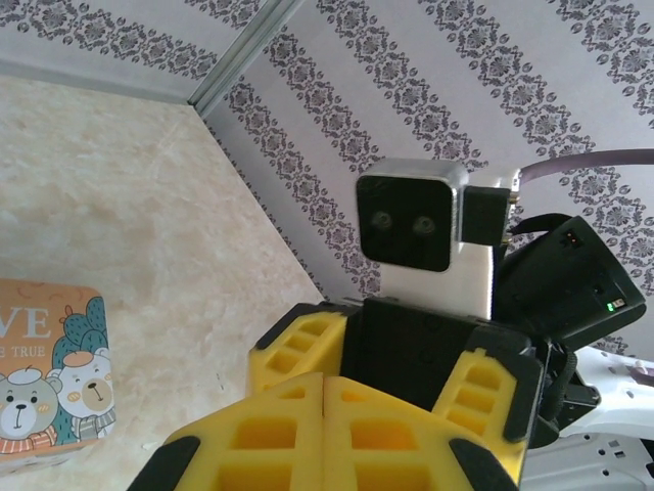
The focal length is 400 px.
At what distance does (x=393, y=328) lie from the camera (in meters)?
0.179

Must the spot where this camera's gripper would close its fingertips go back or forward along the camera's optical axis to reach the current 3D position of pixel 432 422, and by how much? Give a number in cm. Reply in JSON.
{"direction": "back", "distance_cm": 2.5}

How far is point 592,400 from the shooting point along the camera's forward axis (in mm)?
268

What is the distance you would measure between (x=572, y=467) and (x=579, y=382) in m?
0.186

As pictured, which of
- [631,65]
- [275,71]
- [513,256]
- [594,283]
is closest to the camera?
[594,283]

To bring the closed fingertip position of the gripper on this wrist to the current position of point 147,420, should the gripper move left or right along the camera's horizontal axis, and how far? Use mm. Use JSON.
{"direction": "left", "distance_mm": 173}

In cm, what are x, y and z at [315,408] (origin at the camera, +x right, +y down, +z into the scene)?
(-0.1, 2.9, 7.4)

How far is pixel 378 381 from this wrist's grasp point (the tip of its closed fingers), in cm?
9.9

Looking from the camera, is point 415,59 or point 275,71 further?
point 275,71

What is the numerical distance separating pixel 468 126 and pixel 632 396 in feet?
1.651

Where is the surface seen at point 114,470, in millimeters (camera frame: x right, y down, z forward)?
(-182, 196, 353)

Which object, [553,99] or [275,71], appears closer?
[553,99]

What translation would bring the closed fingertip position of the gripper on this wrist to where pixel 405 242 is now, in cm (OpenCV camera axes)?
(3.5, -3.7, 7.7)

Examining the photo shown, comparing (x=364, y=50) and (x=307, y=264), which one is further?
(x=307, y=264)

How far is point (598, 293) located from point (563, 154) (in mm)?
521

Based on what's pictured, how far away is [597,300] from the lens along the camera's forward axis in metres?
0.205

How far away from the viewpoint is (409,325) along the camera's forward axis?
0.575ft

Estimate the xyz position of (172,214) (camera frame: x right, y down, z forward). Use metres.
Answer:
(-0.219, -0.051, 0.595)

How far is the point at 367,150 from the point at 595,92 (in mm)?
367

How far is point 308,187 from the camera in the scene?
2.706 feet

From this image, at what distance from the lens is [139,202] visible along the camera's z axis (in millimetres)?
562

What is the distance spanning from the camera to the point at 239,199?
0.756 m

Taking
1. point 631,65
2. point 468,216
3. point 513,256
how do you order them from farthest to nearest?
point 631,65
point 513,256
point 468,216

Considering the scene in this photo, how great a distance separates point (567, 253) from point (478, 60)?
0.557 metres

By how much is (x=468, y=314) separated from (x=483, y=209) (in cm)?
5.0

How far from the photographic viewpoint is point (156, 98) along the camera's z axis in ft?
2.554

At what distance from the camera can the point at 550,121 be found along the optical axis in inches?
24.83
